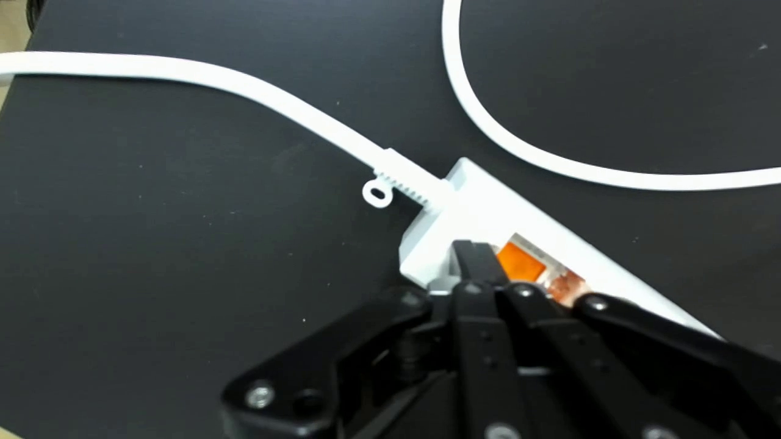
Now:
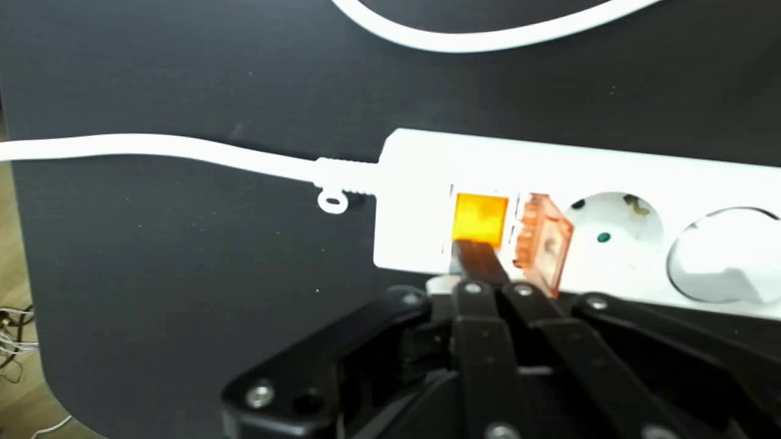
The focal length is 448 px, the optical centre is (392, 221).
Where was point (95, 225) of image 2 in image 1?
[86, 179]
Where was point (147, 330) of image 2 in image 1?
[90, 304]
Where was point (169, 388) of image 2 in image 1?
[84, 372]
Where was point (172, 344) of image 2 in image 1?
[113, 327]
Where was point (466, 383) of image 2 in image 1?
on the gripper
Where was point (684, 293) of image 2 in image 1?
hidden
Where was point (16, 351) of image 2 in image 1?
out of view
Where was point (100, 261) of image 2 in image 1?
[71, 217]
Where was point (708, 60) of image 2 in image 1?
[710, 244]
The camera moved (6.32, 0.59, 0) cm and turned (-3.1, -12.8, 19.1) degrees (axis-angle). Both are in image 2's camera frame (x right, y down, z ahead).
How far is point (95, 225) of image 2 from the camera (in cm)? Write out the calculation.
Same point in image 1: (86, 179)
Lens distortion: small
Without the rotation = (86, 179) rotated by (3.1, 12.8, -19.1) degrees = (213, 237)
Parallax in x = 213 - 95 = 118 px
Pixels from centre = 213 - 392 = -179 px
Depth = (focal length * move right - pixels from centre * move ahead) / parallax = (448 * 6.32 - (-179) * 0) / 118 = (2831.36 - 0) / 118 = 2831.36 / 118 = 24.0 cm
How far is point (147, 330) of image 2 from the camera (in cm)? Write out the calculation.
Same point in image 1: (90, 304)
Lens distortion: small
Without the rotation = (90, 304) rotated by (3.1, 12.8, -19.1) degrees = (253, 340)
Parallax in x = 253 - 147 = 106 px
Pixels from centre = 253 - 392 = -139 px
Depth = (focal length * move right - pixels from centre * move ahead) / parallax = (448 * 6.32 - (-139) * 0) / 106 = (2831.36 - 0) / 106 = 2831.36 / 106 = 26.7 cm
